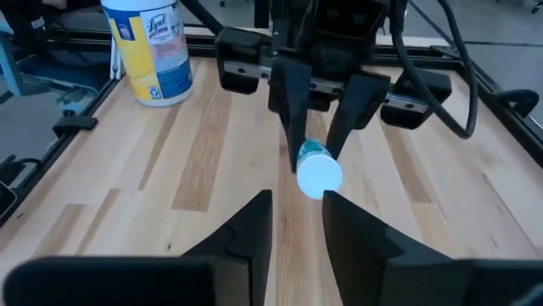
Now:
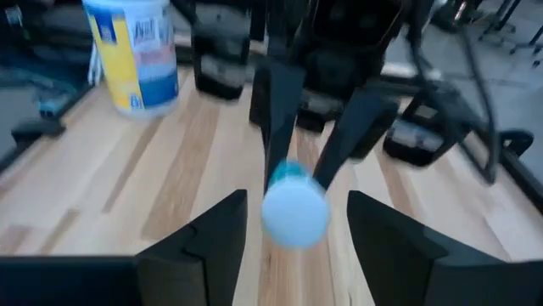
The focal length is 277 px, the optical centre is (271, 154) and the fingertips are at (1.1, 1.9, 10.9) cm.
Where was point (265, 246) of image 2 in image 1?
[281, 206]
